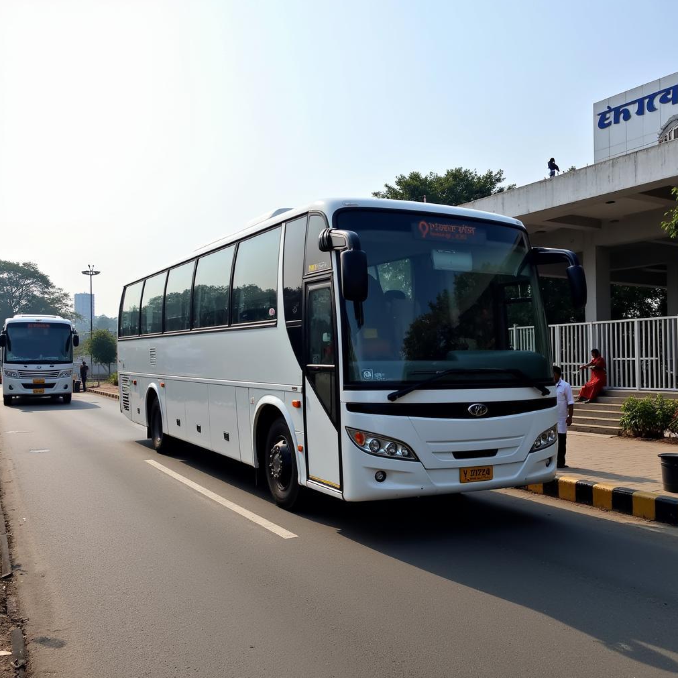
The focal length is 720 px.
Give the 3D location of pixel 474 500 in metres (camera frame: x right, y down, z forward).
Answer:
(1.54, 1.84, 8.15)

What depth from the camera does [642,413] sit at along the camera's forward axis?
12.3 metres

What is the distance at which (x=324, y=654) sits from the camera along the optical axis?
3.90 meters

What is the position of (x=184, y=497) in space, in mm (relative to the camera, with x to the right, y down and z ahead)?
(-1804, 1859, 8383)

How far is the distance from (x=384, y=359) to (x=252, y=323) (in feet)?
7.95

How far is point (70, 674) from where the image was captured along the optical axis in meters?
3.75

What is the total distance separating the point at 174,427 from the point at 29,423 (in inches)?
373

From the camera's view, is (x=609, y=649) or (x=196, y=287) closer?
(x=609, y=649)

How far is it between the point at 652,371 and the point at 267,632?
1175cm

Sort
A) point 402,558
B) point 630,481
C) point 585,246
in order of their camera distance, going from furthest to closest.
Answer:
point 585,246
point 630,481
point 402,558

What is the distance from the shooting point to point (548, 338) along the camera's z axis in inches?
275

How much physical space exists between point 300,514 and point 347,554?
1490 mm

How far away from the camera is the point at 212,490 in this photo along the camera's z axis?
8.79 meters

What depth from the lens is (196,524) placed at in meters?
7.06

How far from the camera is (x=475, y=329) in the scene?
6471 mm

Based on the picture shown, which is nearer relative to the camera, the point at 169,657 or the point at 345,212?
the point at 169,657

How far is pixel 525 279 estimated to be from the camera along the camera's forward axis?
7061 millimetres

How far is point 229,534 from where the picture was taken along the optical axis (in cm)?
662

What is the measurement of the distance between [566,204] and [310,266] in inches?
409

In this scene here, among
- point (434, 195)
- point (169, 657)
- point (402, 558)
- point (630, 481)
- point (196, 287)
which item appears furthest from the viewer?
point (434, 195)

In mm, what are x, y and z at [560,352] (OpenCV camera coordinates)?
(5125, 310, 16586)

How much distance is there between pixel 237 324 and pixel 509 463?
365 cm

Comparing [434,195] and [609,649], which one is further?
[434,195]
